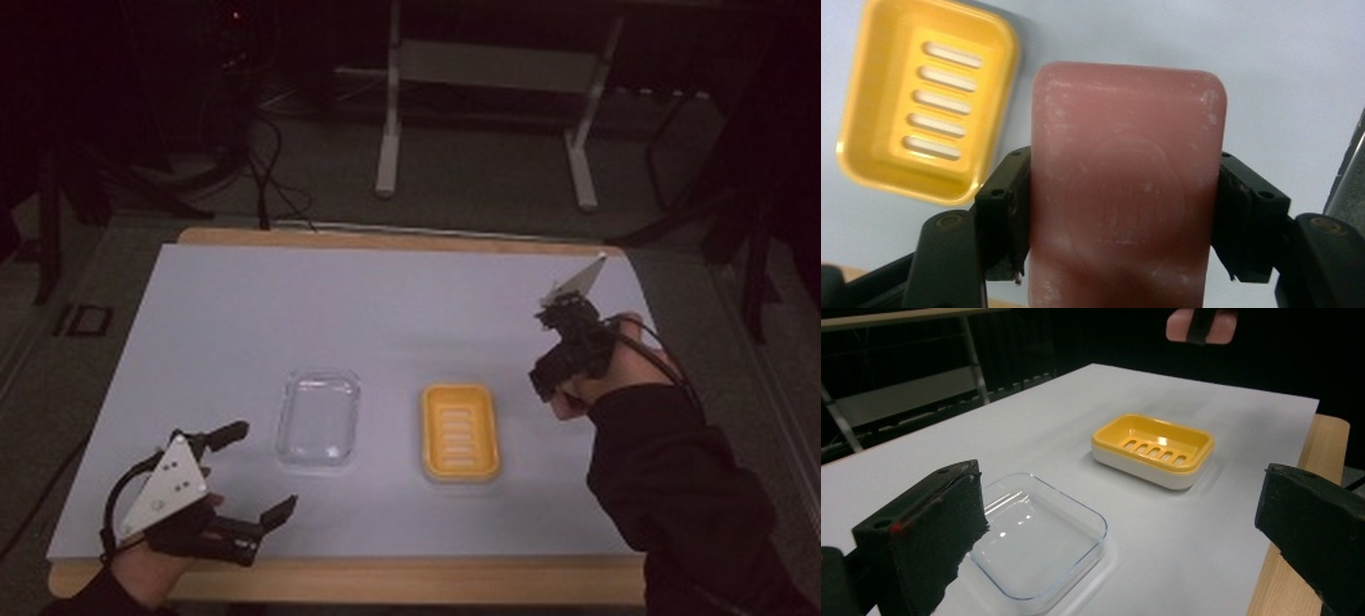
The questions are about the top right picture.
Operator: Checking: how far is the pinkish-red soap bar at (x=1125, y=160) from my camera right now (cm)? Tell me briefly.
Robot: The pinkish-red soap bar at (x=1125, y=160) is at a depth of 6.7cm.
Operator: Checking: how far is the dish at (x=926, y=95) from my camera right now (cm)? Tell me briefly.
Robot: The dish at (x=926, y=95) is at a depth of 20.6cm.
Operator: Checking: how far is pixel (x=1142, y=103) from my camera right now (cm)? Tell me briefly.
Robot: Pixel (x=1142, y=103) is at a depth of 6.6cm.
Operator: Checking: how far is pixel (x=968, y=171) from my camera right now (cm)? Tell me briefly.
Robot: Pixel (x=968, y=171) is at a depth of 21.3cm.
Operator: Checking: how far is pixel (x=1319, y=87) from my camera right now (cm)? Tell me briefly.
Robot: Pixel (x=1319, y=87) is at a depth of 24.8cm.
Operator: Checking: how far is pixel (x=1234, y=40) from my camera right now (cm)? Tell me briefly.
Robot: Pixel (x=1234, y=40) is at a depth of 23.4cm.
